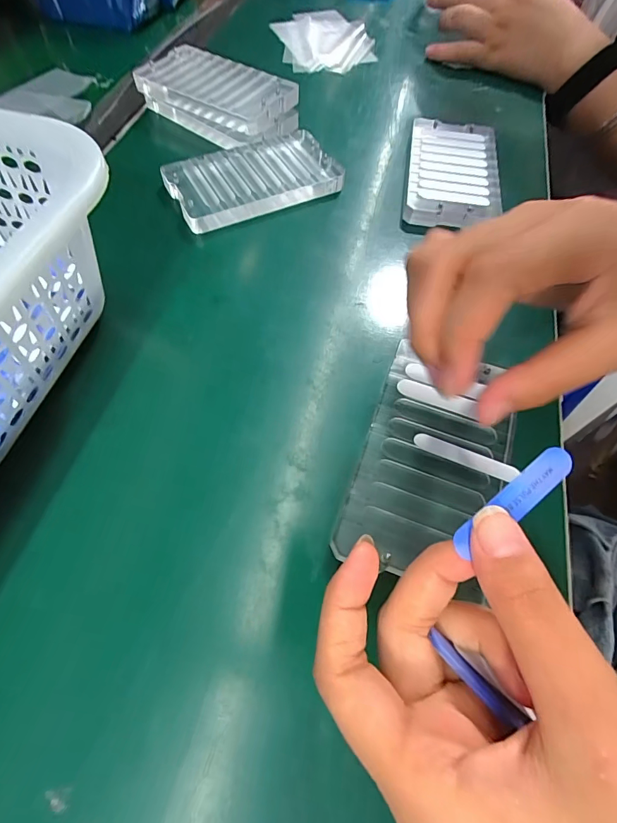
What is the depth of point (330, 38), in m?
0.406
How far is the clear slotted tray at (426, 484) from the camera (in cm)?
19.3
